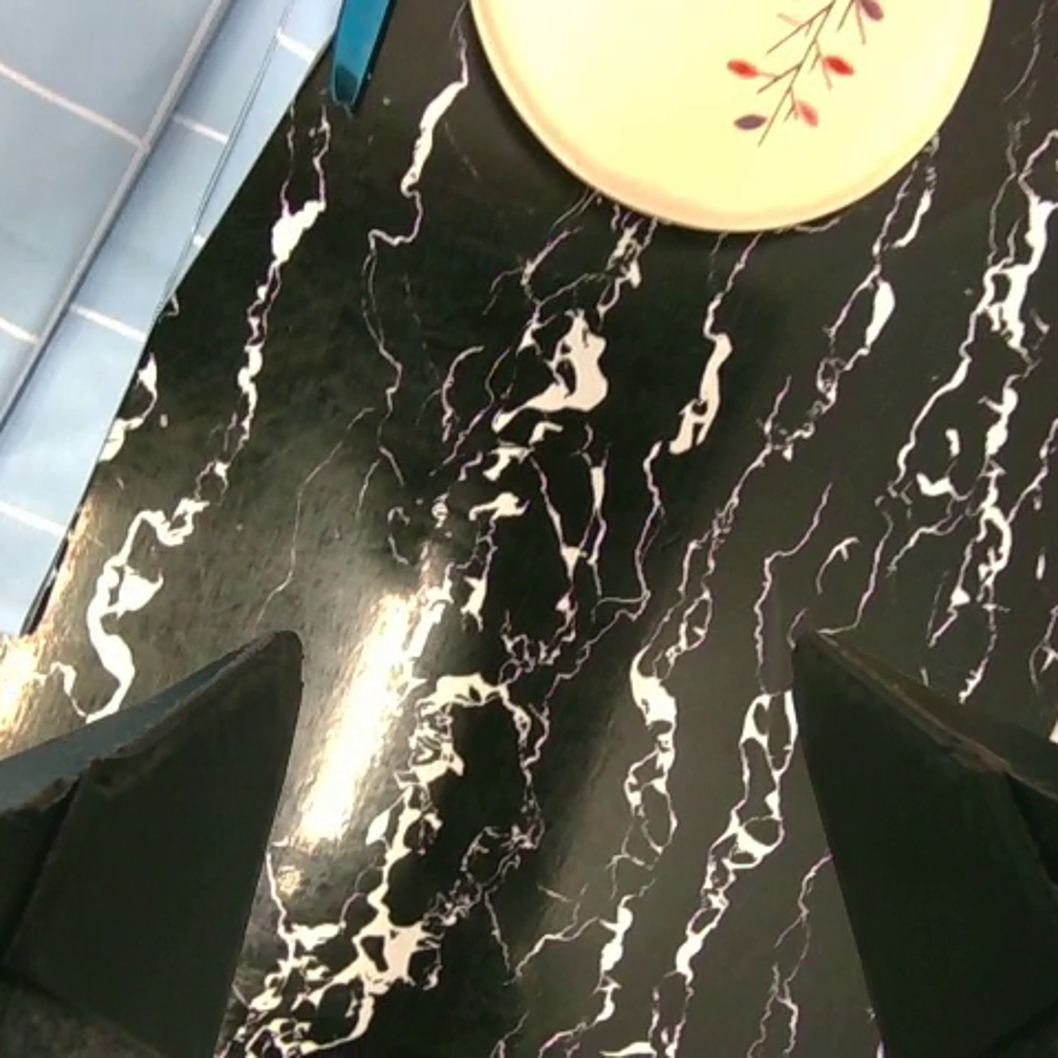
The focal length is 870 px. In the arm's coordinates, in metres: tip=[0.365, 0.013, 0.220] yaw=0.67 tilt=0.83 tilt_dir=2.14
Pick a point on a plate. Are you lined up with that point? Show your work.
Plate: at (724, 115)
Where the gripper would land if it went straight down: (496, 564)
Gap right in the image ≈ 0.091 m
Gap up in the image ≈ 0.179 m
Image right, in the arm's axes = (cos(yaw), sin(yaw)) = (cos(0.67), sin(0.67)) = (0.784, 0.621)
Image up, in the arm's axes = (-sin(yaw), cos(yaw)) = (-0.621, 0.784)
Move = gap right × image right + gap up × image up = 0.091 × (0.784, 0.621) + 0.179 × (-0.621, 0.784) = (-0.040, 0.197) m
Goal = tip + move = (0.365, 0.013) + (-0.040, 0.197) = (0.325, 0.210) m
Distance to move = √((-0.040)² + 0.197²) = 0.201 m
Lined up (within 0.02 m)? 0.201 ≥ 0.02, so no
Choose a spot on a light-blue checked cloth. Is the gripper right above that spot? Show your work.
Light-blue checked cloth: at (42, 155)
Where the gripper would land if it went straight down: (496, 564)
Gap right in the image ≈ -0.171 m
Gap up in the image ≈ 0.159 m
Image right, in the arm's axes = (cos(yaw), sin(yaw)) = (cos(0.67), sin(0.67)) = (0.784, 0.621)
Image up, in the arm's axes = (-sin(yaw), cos(yaw)) = (-0.621, 0.784)
Move = gap right × image right + gap up × image up = -0.171 × (0.784, 0.621) + 0.159 × (-0.621, 0.784) = (-0.233, 0.018) m
Goal = tip + move = (0.365, 0.013) + (-0.233, 0.018) = (0.132, 0.031) m
Distance to move = √((-0.233)² + 0.018²) = 0.234 m
Lined up (within 0.02 m)? 0.234 ≥ 0.02, so no
